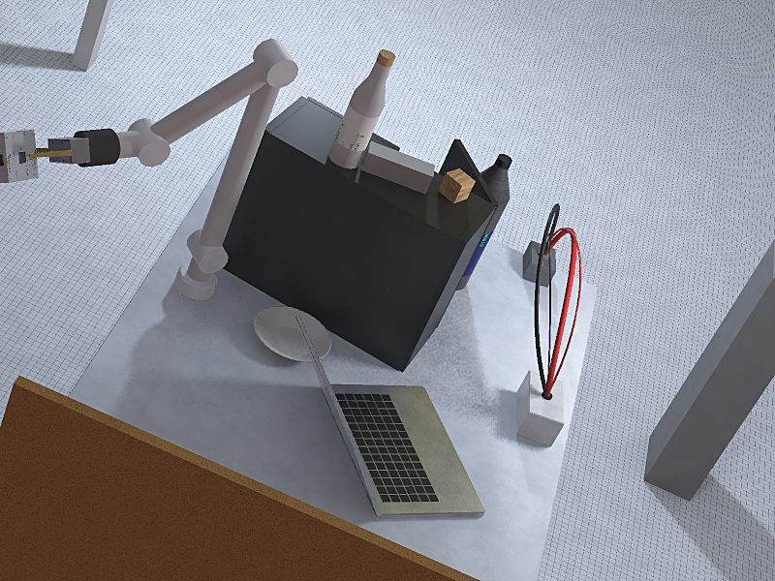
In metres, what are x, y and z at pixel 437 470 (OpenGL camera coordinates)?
(0.089, -0.320, -2.905)

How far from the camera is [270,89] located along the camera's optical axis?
109.77 inches

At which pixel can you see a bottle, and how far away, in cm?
(361,114), 290.8 cm

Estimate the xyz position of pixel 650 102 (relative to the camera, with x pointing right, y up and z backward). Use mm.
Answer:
(979, 701, -6077)

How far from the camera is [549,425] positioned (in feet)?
10.05

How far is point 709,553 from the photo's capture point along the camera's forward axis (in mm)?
4161

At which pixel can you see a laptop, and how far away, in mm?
(398, 448), 2910 mm

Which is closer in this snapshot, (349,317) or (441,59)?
(349,317)

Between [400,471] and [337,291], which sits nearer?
[400,471]

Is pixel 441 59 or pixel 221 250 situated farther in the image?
pixel 441 59

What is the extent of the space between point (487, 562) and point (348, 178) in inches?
28.67

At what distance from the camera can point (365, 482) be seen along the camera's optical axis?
8.822ft

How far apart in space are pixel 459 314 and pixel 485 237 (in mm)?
164

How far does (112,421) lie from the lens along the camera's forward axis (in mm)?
2246

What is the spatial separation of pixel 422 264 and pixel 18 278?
1425 mm

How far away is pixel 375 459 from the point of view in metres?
2.87

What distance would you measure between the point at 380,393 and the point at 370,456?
179 mm

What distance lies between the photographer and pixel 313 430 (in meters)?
2.89

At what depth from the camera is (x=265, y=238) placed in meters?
3.08
